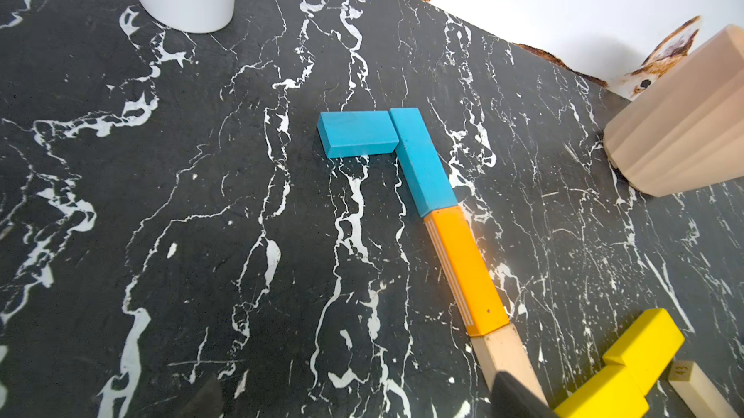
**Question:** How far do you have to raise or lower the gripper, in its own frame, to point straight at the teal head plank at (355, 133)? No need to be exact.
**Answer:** Up by 2 inches.

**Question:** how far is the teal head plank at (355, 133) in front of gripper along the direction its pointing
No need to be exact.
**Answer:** 6 inches.

